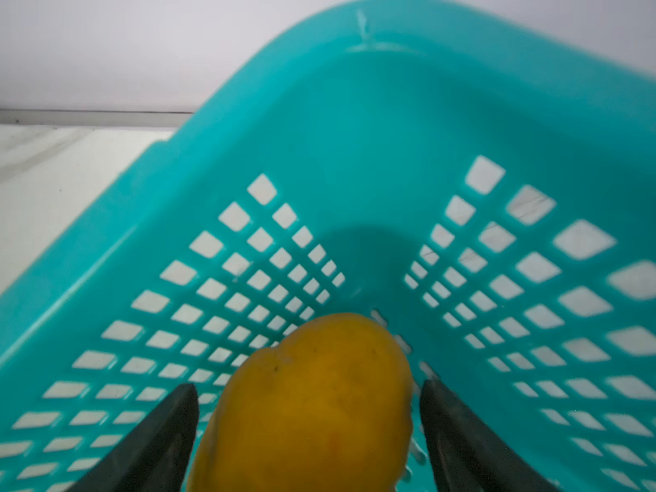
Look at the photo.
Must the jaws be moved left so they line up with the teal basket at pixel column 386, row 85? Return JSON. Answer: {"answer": false}
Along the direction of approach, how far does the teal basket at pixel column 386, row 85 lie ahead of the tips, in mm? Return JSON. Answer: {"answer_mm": 7}
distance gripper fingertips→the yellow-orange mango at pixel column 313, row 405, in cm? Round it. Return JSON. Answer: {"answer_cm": 1}
